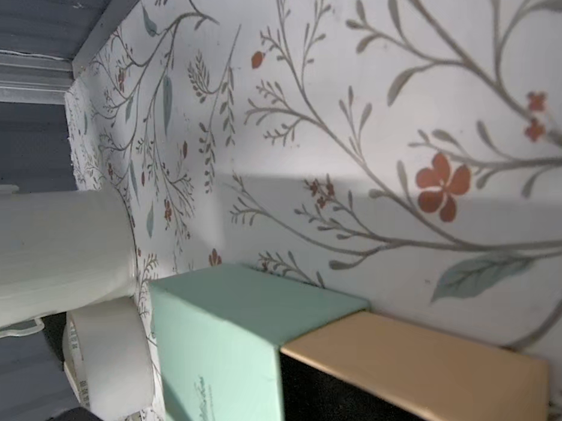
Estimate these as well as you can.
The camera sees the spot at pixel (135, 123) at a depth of 30.8 centimetres.
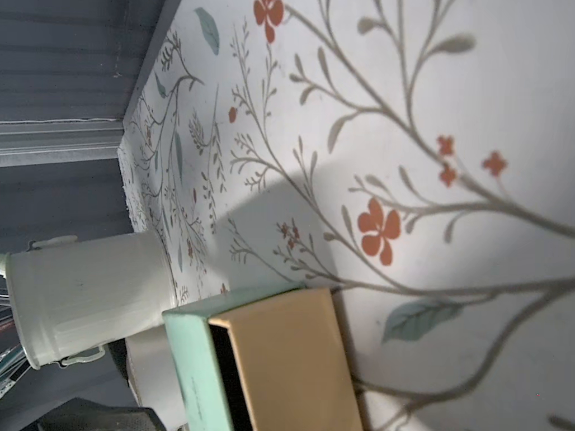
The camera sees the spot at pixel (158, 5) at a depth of 30.4 centimetres.
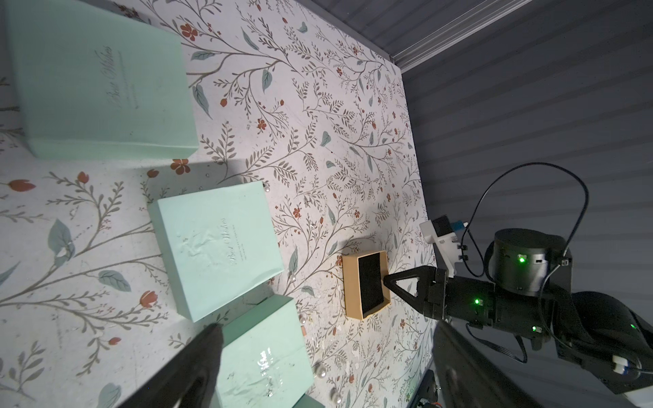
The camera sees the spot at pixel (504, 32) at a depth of 53.2 centimetres.
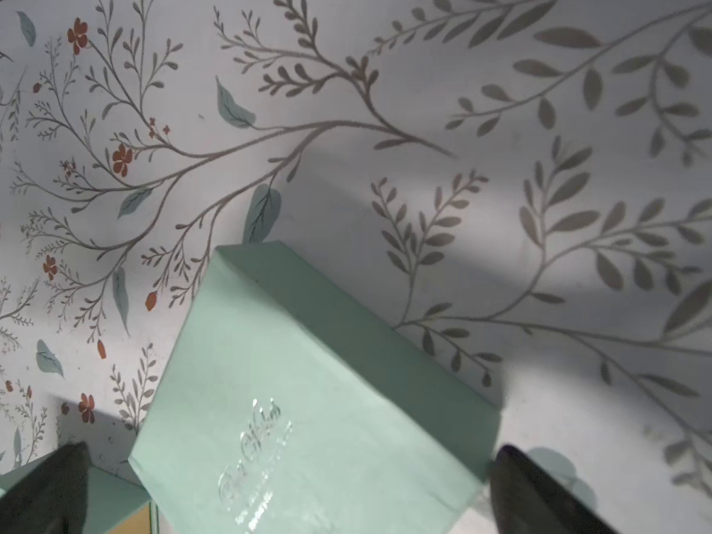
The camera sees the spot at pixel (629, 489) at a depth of 11.8 centimetres.
